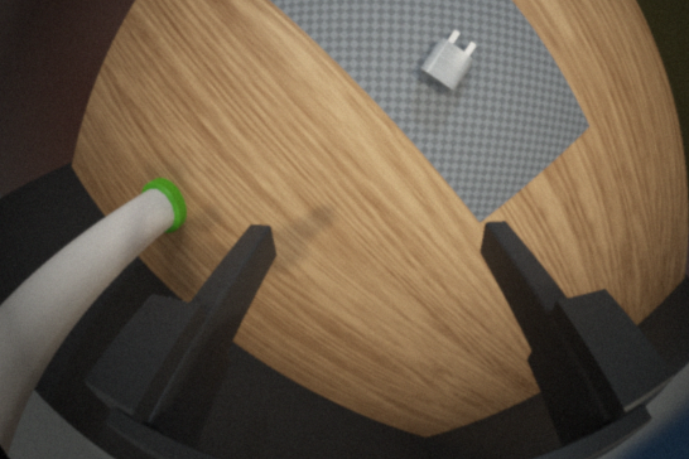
planar gripper move to the plug = Right 74 millimeters; up 104 millimeters.
the plug depth (from camera) = 259 millimeters.
end effector approach offset of the spot at (613,174) = 194 millimeters.
lateral correction for the spot at (613,174) = Right.
planar gripper move to the spot at (441,320) = Right 114 millimeters; down 288 millimeters.
the spot at (441,320) distance from lens = 430 millimeters.
